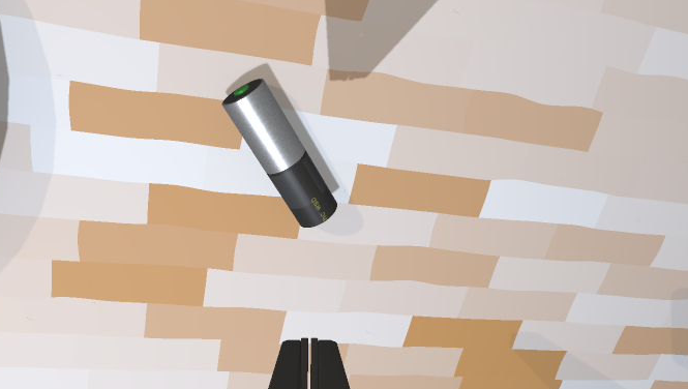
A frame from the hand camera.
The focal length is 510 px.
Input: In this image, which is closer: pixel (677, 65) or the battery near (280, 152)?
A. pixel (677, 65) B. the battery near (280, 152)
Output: B.
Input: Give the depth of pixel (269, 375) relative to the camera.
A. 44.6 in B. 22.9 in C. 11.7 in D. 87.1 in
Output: C.
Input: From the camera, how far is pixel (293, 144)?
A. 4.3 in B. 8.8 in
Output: B.
